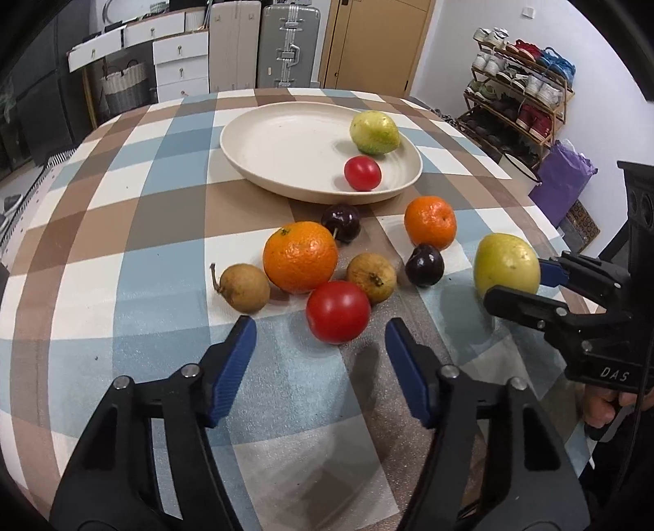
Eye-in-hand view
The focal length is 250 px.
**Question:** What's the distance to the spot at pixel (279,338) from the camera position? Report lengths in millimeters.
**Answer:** Its depth is about 161 millimeters.

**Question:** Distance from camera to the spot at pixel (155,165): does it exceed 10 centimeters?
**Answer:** yes

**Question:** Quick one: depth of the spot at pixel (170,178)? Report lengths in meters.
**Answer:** I'd say 0.249 meters.

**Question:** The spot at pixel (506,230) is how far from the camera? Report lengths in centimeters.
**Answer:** Approximately 28.7 centimeters.

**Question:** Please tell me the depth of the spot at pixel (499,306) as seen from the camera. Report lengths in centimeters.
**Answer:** Roughly 13.5 centimeters.

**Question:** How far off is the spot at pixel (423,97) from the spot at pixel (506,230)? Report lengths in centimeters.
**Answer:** ~322.5 centimeters

